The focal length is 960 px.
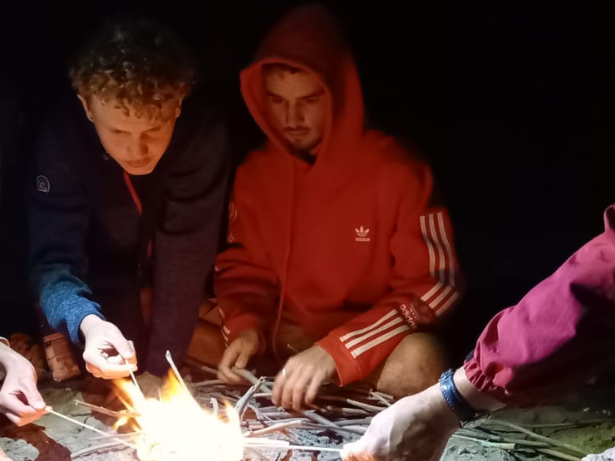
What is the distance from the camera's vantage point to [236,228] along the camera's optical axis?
4.19 m

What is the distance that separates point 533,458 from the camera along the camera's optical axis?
3650mm

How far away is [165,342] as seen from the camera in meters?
4.05

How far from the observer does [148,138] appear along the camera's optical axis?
3.54 meters

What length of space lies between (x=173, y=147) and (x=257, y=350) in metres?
1.03

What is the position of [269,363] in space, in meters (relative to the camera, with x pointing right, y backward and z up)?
(-0.17, -4.26, -0.59)

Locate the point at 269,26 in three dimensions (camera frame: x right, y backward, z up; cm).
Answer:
(-15, -379, 79)

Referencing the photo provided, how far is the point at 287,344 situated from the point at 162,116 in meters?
1.28

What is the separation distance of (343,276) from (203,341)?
0.69 m

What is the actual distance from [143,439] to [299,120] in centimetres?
140

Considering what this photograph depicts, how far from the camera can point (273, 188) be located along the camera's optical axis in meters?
4.07

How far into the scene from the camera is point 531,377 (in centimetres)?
242

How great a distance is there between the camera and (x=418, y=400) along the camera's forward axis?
259 cm

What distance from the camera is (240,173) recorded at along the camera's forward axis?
410 cm

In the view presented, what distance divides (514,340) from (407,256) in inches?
65.9

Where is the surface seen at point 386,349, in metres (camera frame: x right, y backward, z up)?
(0.32, -4.02, -0.49)

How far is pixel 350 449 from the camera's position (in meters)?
2.67

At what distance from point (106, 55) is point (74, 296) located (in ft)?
3.11
